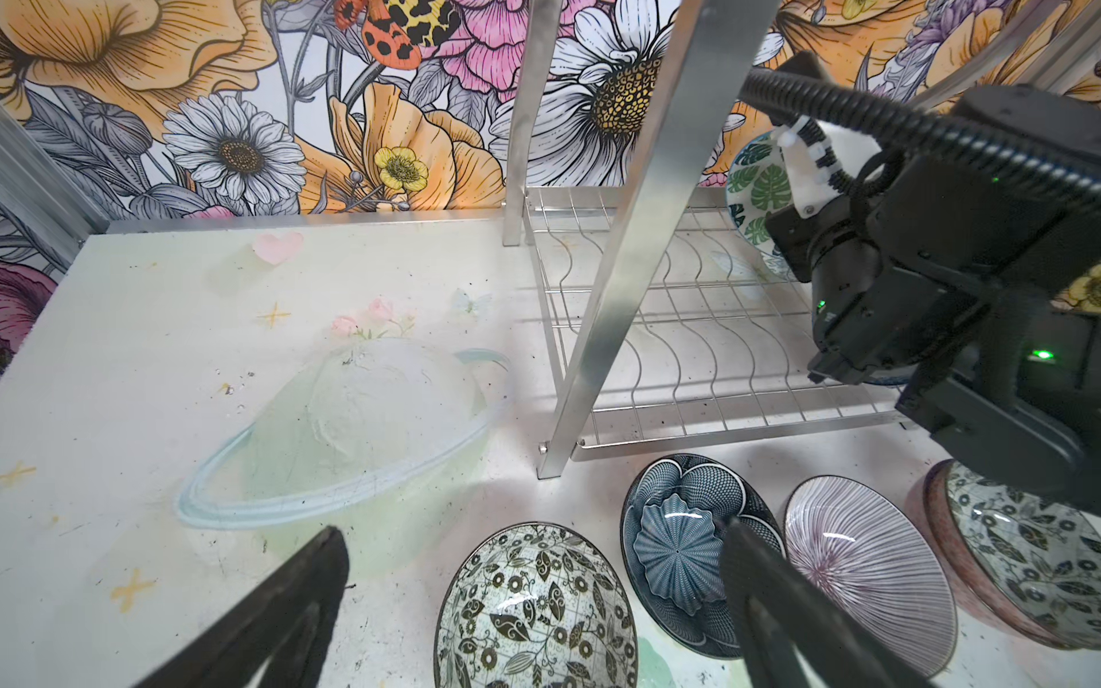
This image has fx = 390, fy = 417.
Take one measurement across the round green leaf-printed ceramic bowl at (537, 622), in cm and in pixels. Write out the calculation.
True size ≈ 11.6 cm
Edge pixels: (442, 605), (629, 605)
Size in the image = 629 - 442 = 187 px
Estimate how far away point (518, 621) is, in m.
0.269
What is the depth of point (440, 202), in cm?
51.9
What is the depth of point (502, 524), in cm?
30.9
